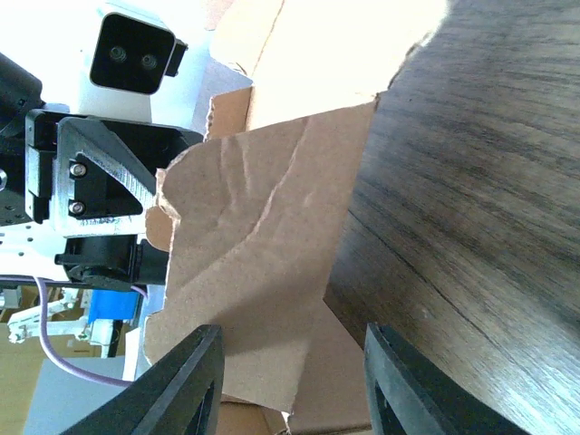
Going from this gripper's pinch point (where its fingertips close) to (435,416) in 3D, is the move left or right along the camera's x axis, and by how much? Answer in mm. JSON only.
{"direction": "right", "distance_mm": 22}

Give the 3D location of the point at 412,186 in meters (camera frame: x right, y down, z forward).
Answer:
(0.056, -0.014, 0.160)

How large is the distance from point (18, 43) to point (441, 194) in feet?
2.331

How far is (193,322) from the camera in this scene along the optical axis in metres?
0.099

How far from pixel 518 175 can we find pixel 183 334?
0.119 m

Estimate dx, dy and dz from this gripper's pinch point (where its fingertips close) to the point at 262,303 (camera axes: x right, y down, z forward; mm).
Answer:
(-9, -10, 7)

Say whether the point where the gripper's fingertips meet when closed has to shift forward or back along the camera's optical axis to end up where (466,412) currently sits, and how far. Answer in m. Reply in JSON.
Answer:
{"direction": "back", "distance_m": 0.041}

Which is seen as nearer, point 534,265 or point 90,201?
point 534,265

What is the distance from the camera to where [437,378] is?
64mm

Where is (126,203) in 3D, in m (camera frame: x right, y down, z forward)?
(-0.096, -0.008, 0.208)

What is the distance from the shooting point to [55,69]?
1.967ft

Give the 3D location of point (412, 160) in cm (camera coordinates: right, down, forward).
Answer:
(5.7, -2.6, 16.2)

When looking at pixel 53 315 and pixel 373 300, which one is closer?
pixel 373 300

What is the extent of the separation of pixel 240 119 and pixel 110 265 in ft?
1.099

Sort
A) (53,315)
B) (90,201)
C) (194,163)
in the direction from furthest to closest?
(53,315), (90,201), (194,163)

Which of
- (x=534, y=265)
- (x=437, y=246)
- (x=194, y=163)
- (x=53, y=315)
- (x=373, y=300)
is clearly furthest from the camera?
(x=53, y=315)

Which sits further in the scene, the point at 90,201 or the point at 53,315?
the point at 53,315

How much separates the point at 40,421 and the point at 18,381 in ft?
1.370

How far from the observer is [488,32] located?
0.138m

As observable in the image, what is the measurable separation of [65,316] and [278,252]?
168.3cm

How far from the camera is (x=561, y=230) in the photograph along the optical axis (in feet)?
0.345

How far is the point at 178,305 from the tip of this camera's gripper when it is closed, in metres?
0.034

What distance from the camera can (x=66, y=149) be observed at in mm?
183

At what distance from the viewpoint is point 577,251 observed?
0.101 metres

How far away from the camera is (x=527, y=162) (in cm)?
11.7

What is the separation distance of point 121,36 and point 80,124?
54mm

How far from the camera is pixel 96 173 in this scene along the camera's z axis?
0.192 m
